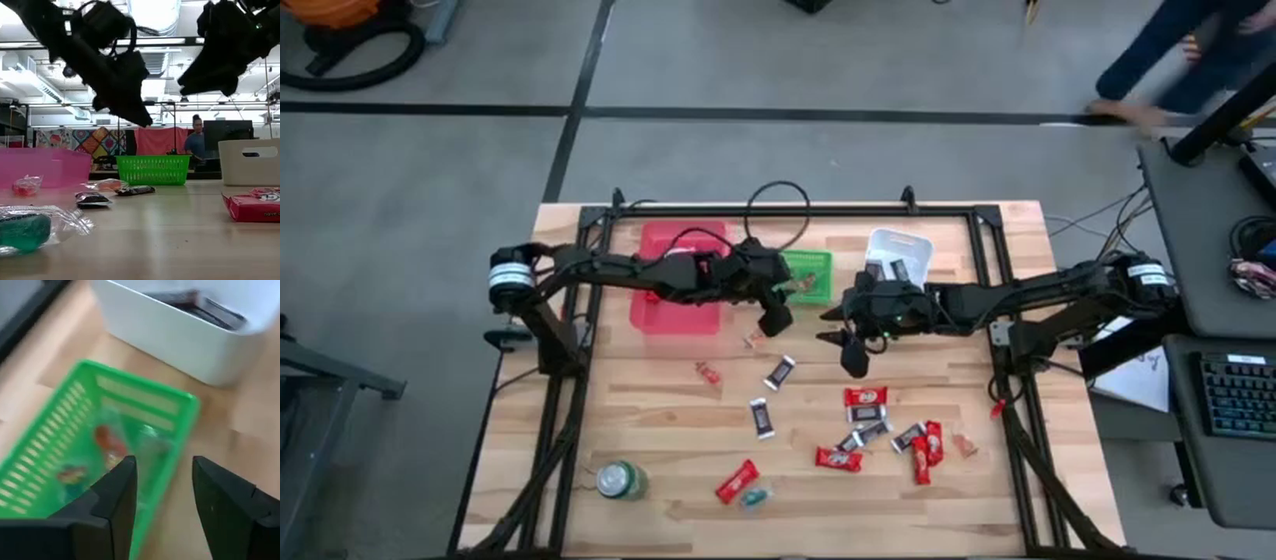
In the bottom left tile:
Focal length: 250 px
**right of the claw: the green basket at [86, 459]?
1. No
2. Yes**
1

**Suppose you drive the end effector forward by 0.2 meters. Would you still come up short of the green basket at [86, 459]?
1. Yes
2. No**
2

